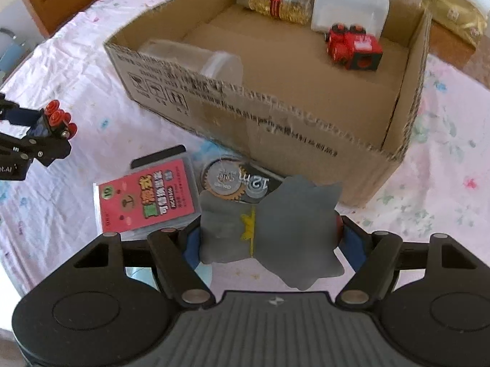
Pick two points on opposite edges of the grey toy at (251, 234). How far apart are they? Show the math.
Physical size ≈ 6.1 cm
Edge pixels: (200, 236), (339, 231)
Size in pixels = √((339 − 200)² + (236 − 231)²) = 139 px
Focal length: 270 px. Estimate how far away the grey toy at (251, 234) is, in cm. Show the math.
Distance from the camera = focal length × physical size ÷ size in pixels = 270 × 6.1 ÷ 139 = 11.8 cm
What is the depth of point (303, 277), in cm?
11.4
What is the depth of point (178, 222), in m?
0.176
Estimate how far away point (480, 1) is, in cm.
28.5
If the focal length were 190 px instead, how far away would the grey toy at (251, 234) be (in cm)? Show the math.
Distance from the camera = focal length × physical size ÷ size in pixels = 190 × 6.1 ÷ 139 = 8.3 cm
